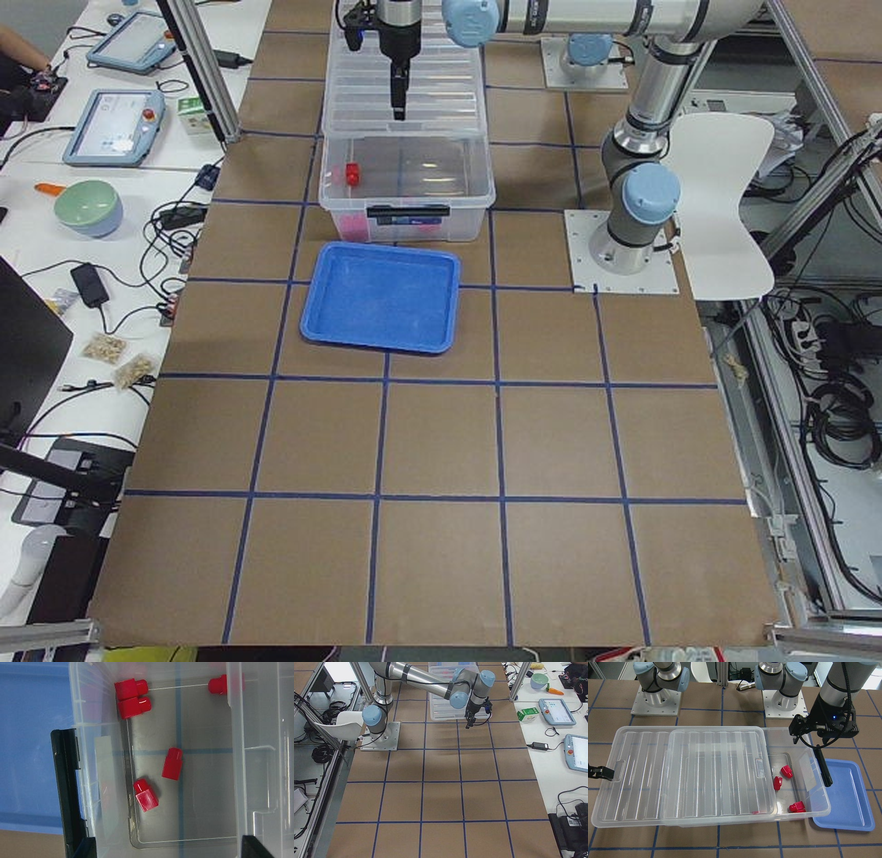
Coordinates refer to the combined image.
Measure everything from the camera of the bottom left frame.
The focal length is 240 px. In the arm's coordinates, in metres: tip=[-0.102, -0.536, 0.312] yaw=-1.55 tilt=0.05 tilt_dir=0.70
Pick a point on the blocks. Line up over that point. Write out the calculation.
Blocks: pixel (172, 763)
Where the gripper would land: (161, 776)
Offset right in the picture ≈ 0.018 m
Offset up in the picture ≈ 0.022 m
Picture right, in the arm's axes = (cos(yaw), sin(yaw)) = (cos(-1.55), sin(-1.55)) = (0.021, -1.000)
Picture up, in the arm's axes = (-sin(yaw), cos(yaw)) = (1.000, 0.021)
Move = offset right · picture right + offset up · picture up = 0.018 · (0.021, -1.000) + 0.022 · (1.000, 0.021) = (0.022, -0.018) m
New position = tip + move = (-0.102, -0.536) + (0.022, -0.018) = (-0.080, -0.554) m
Length of the move = √(0.022² + (-0.018)²) = 0.028 m
Already lined up (within 0.02 m)? 0.028 ≥ 0.02, so no
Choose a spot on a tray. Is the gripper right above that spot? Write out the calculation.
Tray: pixel (25, 744)
Where the gripper would land: (161, 776)
Offset right in the picture ≈ -0.272 m
Offset up in the picture ≈ 0.061 m
Picture right, in the arm's axes = (cos(yaw), sin(yaw)) = (cos(-1.55), sin(-1.55)) = (0.021, -1.000)
Picture up, in the arm's axes = (-sin(yaw), cos(yaw)) = (1.000, 0.021)
Move = offset right · picture right + offset up · picture up = -0.272 · (0.021, -1.000) + 0.061 · (1.000, 0.021) = (0.055, 0.273) m
New position = tip + move = (-0.102, -0.536) + (0.055, 0.273) = (-0.047, -0.263) m
Length of the move = √(0.055² + 0.273²) = 0.278 m
Lined up (within 0.02 m)? 0.278 ≥ 0.02, so no
